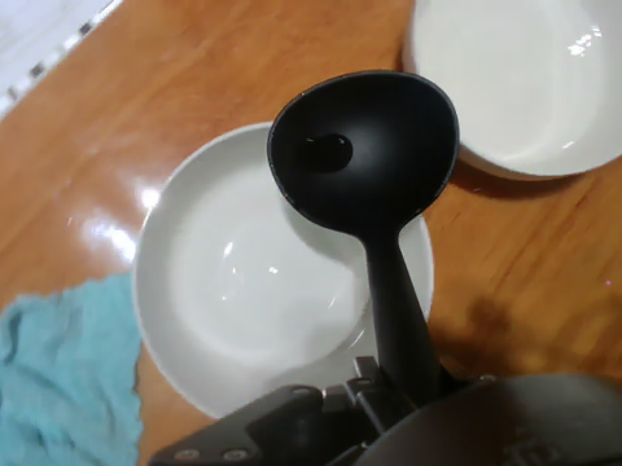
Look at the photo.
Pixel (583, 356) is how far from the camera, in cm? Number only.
46.2
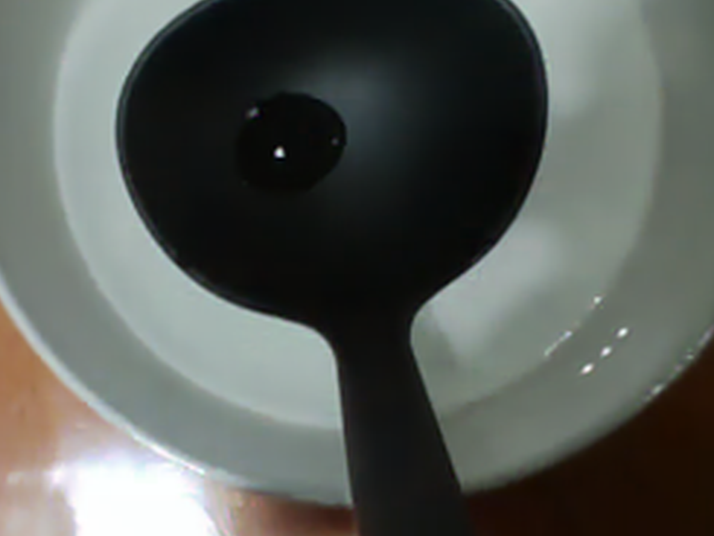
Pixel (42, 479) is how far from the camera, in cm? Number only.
34.7
